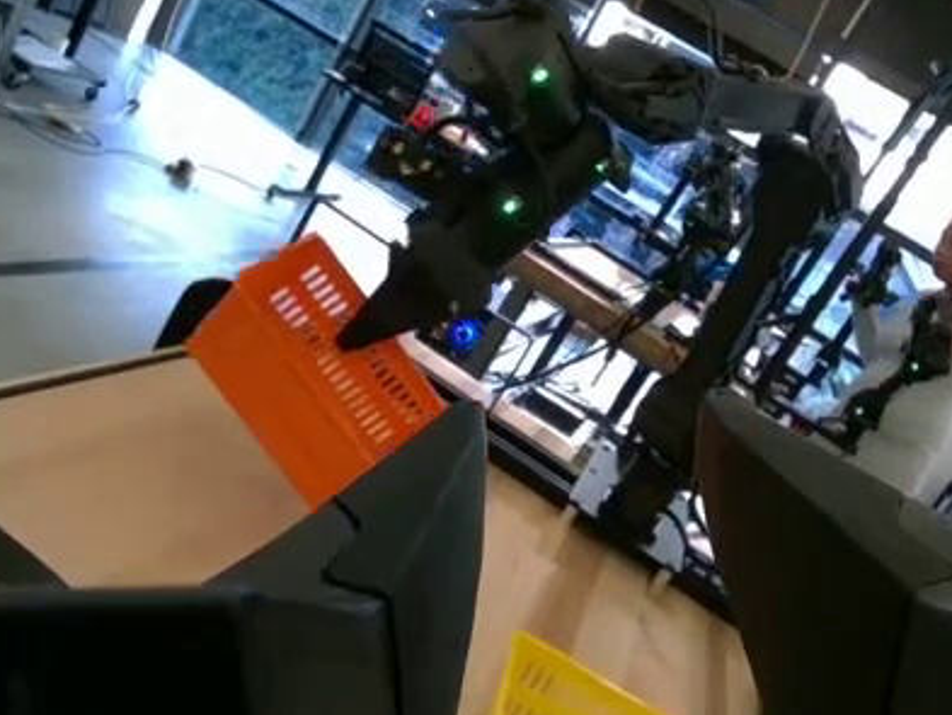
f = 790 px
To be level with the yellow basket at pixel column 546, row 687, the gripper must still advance 259 millimetres.
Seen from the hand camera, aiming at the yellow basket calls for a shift down.
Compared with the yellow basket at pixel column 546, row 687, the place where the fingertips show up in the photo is higher.
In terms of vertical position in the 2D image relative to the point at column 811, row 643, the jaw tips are further up.
